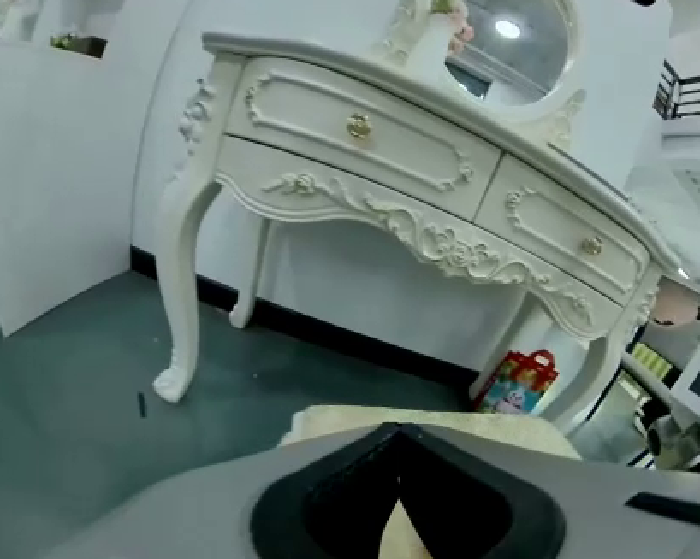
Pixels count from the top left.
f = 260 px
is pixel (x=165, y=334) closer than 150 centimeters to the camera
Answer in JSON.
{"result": true}
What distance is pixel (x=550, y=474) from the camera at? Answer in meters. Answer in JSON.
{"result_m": 0.050}
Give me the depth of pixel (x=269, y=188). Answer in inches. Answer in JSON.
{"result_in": 13.9}
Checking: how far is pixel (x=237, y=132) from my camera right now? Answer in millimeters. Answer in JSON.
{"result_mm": 342}
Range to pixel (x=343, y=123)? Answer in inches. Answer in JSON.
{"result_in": 12.3}
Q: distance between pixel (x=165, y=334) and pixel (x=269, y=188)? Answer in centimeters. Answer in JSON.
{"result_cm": 68.4}
